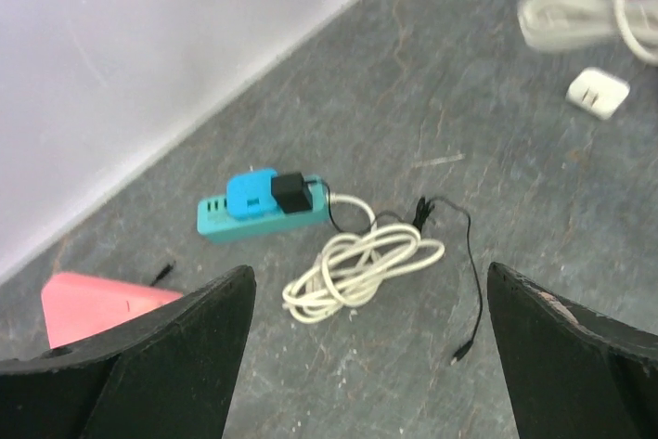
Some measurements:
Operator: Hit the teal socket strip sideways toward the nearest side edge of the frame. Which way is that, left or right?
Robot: Left
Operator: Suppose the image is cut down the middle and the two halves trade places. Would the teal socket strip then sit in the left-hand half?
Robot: No
